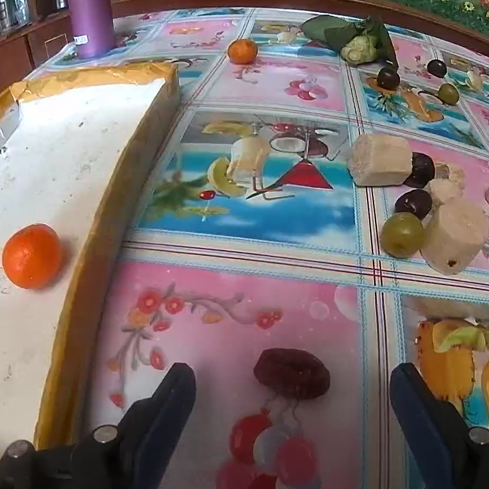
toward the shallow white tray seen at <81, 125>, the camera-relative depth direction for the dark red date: farther
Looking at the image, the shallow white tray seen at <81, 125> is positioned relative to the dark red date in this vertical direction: up.
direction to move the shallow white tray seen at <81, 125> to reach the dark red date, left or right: right
